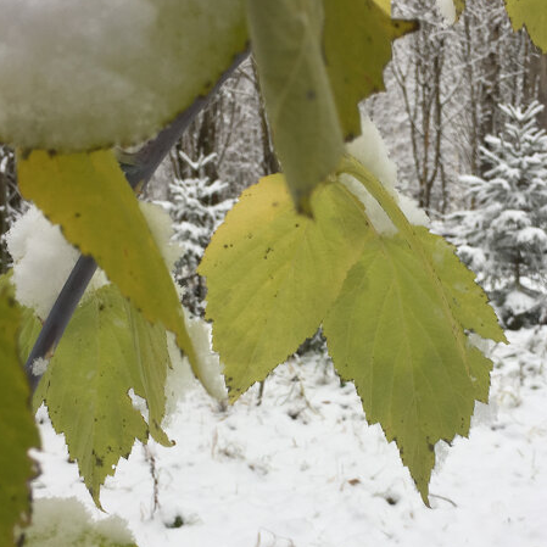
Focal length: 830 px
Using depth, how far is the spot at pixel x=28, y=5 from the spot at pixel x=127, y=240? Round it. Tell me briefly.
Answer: My estimate is 7 cm.
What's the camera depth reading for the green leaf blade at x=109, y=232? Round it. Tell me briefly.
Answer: 23 cm or so.
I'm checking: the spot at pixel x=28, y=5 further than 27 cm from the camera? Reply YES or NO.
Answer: NO.
